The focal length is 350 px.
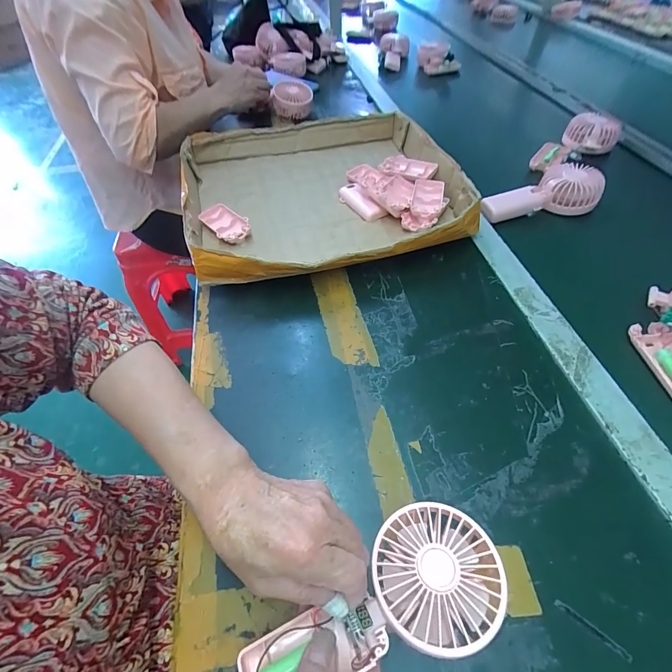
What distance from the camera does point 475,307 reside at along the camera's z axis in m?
0.439

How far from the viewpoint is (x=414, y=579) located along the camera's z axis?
0.233 metres

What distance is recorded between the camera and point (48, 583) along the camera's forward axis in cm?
18.1

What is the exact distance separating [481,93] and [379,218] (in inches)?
37.23

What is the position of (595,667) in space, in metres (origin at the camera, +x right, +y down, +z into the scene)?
(0.177, 0.227, 0.240)

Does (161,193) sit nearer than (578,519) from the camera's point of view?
No

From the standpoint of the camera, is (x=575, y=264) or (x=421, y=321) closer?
(x=421, y=321)

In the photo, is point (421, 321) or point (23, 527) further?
point (421, 321)

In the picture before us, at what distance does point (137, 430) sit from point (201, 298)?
0.238 m

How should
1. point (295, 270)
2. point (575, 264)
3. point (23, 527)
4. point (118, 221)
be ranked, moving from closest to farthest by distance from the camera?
point (23, 527), point (295, 270), point (575, 264), point (118, 221)

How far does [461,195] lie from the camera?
1.716ft

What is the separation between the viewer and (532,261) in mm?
617

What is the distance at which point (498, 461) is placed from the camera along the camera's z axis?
0.326 m

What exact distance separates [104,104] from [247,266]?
1.403 ft

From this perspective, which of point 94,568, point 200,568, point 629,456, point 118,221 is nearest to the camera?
point 94,568

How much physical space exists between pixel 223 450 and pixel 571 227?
63.1cm

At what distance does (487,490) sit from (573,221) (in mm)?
493

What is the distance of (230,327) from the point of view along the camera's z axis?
1.429 ft

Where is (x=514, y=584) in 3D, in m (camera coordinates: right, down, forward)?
(0.137, 0.190, 0.269)

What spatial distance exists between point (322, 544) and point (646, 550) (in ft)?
0.868

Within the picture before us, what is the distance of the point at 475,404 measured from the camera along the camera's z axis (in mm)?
360

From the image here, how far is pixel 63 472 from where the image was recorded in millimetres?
223

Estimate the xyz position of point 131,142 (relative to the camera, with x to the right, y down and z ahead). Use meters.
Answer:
(-0.356, -0.337, 0.612)
